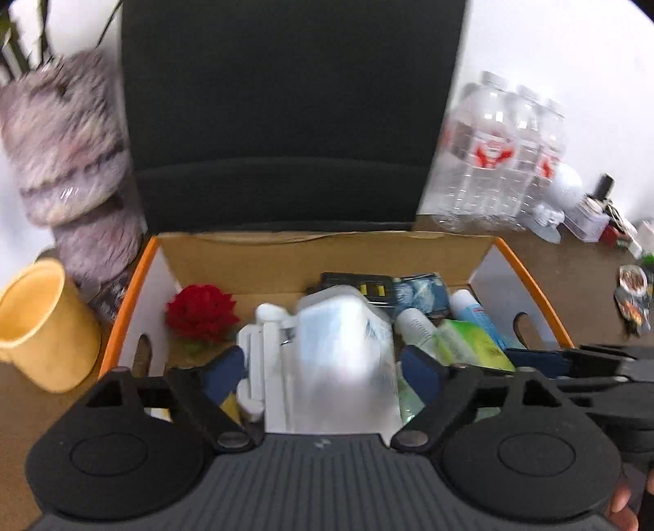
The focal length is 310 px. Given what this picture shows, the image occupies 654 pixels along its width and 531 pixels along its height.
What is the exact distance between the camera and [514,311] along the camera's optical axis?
249 millimetres

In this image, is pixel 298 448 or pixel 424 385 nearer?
pixel 298 448

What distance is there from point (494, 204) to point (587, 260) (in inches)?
9.22

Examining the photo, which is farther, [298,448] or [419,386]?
[419,386]

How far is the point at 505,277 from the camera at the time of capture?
0.263m

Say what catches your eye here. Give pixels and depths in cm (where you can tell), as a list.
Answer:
- orange-edged cardboard box [527, 281]: 23.4 cm
- purple-grey vase [77, 163]: 18.0 cm
- red flower [202, 312]: 22.7 cm
- green tissue pack [474, 343]: 19.1 cm
- yellow cup [41, 326]
- clear plastic packet [343, 360]

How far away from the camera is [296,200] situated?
0.822 feet

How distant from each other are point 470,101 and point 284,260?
29.0 centimetres

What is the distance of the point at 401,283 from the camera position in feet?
0.915

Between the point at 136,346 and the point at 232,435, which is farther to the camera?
the point at 136,346

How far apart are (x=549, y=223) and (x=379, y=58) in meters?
0.444

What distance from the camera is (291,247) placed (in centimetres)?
25.2

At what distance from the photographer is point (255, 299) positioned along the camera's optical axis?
0.278m

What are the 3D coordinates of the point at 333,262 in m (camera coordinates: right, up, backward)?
(0.008, 0.012, -0.268)

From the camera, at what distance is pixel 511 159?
1.080 ft

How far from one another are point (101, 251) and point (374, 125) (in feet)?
0.935

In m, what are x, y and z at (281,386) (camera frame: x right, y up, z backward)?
(-0.027, -0.068, -0.181)

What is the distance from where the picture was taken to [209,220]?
247 mm
